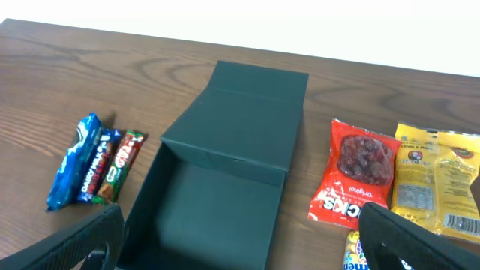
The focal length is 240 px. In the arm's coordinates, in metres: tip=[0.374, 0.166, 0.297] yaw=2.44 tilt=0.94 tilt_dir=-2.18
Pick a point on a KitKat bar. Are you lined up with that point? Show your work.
KitKat bar: at (130, 143)
Where the gripper would land if lowered vertically: (264, 256)
Gap right in the picture ~ -0.236 m
Gap up in the picture ~ 0.187 m
Picture right, in the arm's axes = (cos(yaw), sin(yaw)) = (cos(2.44), sin(2.44)) = (-0.764, 0.645)
Picture up, in the arm's axes = (-sin(yaw), cos(yaw)) = (-0.645, -0.764)
Move = gap right * picture right + gap up * picture up = -0.236 * (-0.764, 0.645) + 0.187 * (-0.645, -0.764) = (0.060, -0.295) m
Goal = tip + move = (0.374, 0.166) + (0.060, -0.295) = (0.434, -0.129) m
Distance to move = sqrt(0.060**2 + (-0.295)**2) = 0.301 m
Lined up (within 0.02 m)? 0.301 >= 0.02, so no
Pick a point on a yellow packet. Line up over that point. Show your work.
Yellow packet: at (437, 163)
Where the gripper would land if lowered vertically: (264, 256)
Gap right in the picture ~ 0.261 m
Gap up in the picture ~ 0.120 m
Picture right, in the arm's axes = (cos(yaw), sin(yaw)) = (cos(2.44), sin(2.44)) = (-0.764, 0.645)
Picture up, in the arm's axes = (-sin(yaw), cos(yaw)) = (-0.645, -0.764)
Move = gap right * picture right + gap up * picture up = 0.261 * (-0.764, 0.645) + 0.120 * (-0.645, -0.764) = (-0.277, 0.077) m
Goal = tip + move = (0.374, 0.166) + (-0.277, 0.077) = (0.097, 0.243) m
Distance to move = sqrt((-0.277)**2 + 0.077**2) = 0.288 m
Lined up already (within 0.02 m)? 0.288 >= 0.02, so no
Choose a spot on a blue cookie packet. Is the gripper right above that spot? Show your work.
Blue cookie packet: at (79, 157)
Where the gripper would land if lowered vertically: (264, 256)
Gap right in the picture ~ -0.317 m
Gap up in the picture ~ 0.155 m
Picture right, in the arm's axes = (cos(yaw), sin(yaw)) = (cos(2.44), sin(2.44)) = (-0.764, 0.645)
Picture up, in the arm's axes = (-sin(yaw), cos(yaw)) = (-0.645, -0.764)
Move = gap right * picture right + gap up * picture up = -0.317 * (-0.764, 0.645) + 0.155 * (-0.645, -0.764) = (0.142, -0.323) m
Goal = tip + move = (0.374, 0.166) + (0.142, -0.323) = (0.516, -0.157) m
Distance to move = sqrt(0.142**2 + (-0.323)**2) = 0.353 m
Lined up (within 0.02 m)? 0.353 >= 0.02, so no
